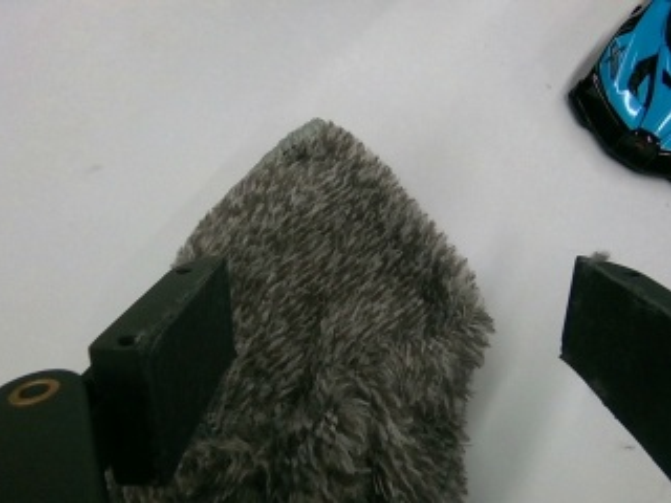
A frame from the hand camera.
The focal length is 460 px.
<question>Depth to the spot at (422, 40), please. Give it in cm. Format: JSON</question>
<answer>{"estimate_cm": 20.0}</answer>
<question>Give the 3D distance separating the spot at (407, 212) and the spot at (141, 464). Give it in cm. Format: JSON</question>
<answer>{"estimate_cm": 10.8}</answer>
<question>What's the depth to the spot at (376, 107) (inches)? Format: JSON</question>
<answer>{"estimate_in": 7.3}</answer>
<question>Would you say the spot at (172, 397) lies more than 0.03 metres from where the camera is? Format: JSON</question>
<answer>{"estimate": true}</answer>
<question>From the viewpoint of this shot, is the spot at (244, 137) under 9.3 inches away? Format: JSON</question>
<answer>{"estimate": true}</answer>
